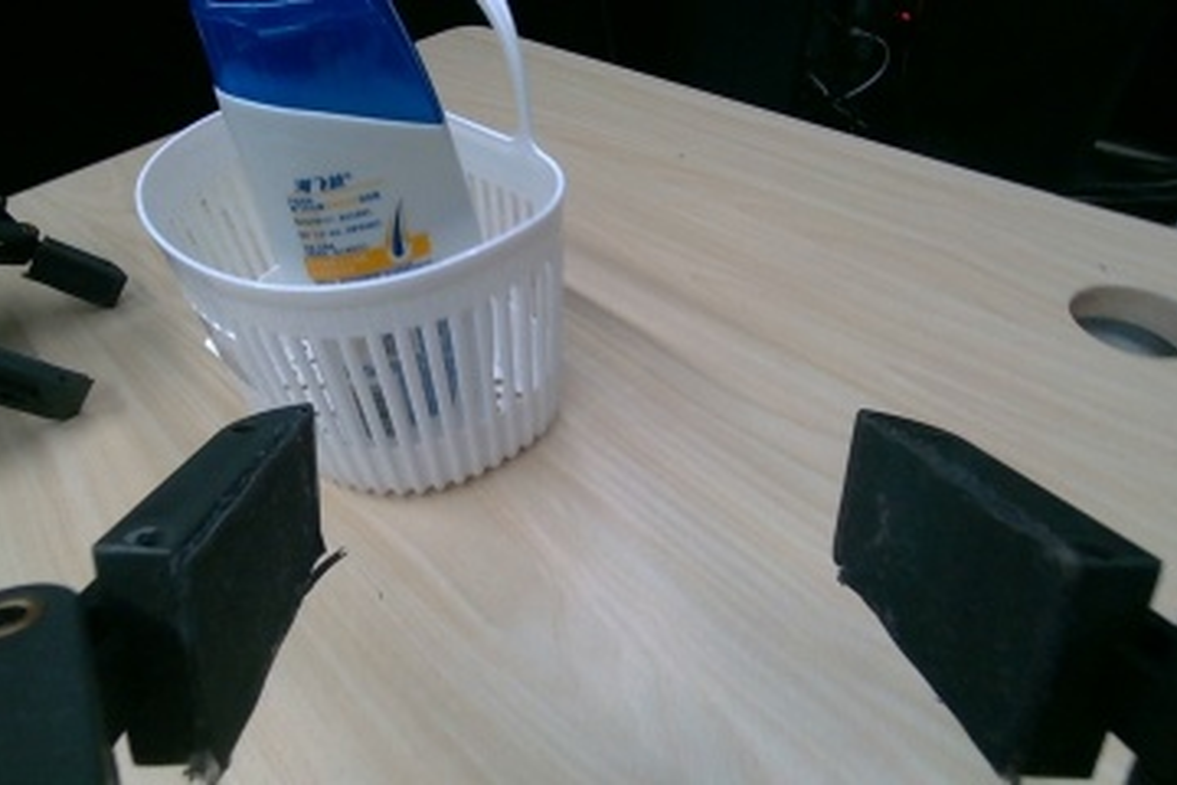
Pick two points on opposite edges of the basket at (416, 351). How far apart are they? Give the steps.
Actual size: about 12.2 cm
Edge pixels: (211, 342), (560, 220)
Size in the image = sqrt((560 - 211)^2 + (342 - 220)^2) = 370 px
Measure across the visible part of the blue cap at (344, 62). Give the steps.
Actual size: about 4.9 cm
Edge pixels: (210, 62), (420, 62)
Size in the image = 420 - 210 = 210 px
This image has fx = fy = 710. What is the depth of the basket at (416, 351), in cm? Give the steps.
Distance = focal length * actual size / size in the image = 710 * 12.2 / 370 = 23.4 cm
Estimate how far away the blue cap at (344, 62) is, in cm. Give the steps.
Distance = focal length * actual size / size in the image = 710 * 4.9 / 210 = 16.6 cm
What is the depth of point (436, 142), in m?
0.189
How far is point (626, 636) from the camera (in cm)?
22.1
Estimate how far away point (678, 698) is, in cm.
20.6
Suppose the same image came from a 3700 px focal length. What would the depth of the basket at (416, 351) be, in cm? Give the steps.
Distance = focal length * actual size / size in the image = 3700 * 12.2 / 370 = 122.0 cm
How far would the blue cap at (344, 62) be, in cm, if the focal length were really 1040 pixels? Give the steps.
Distance = focal length * actual size / size in the image = 1040 * 4.9 / 210 = 24.3 cm
